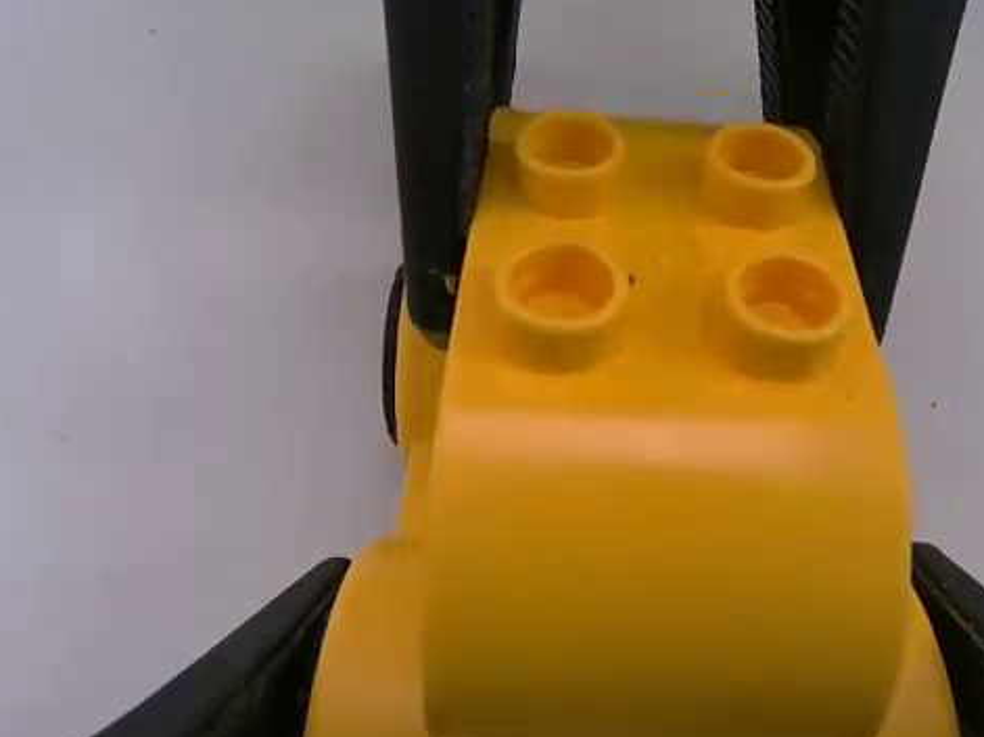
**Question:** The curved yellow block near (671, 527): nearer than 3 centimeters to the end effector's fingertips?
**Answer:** No

